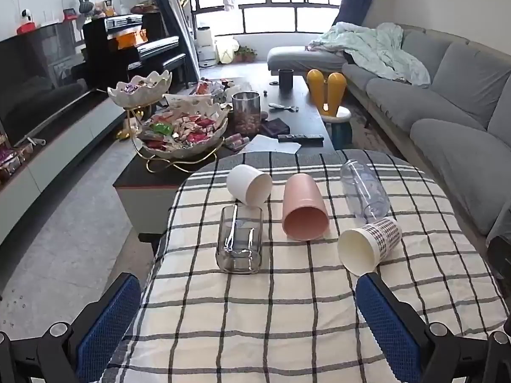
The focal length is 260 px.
Pick the white cup at pixel (249, 185) as your reference: is the plaid paper cup at pixel (370, 244) to the left or to the right in the frame?
Right.
Is the white cup at pixel (249, 185) narrow enough to fit in a gripper that opens to 4.9 cm?
Nope.
Tell me whether the white cup at pixel (249, 185) needs to go down or up in the image to reach the plaid paper cup at pixel (370, 244).
Down.
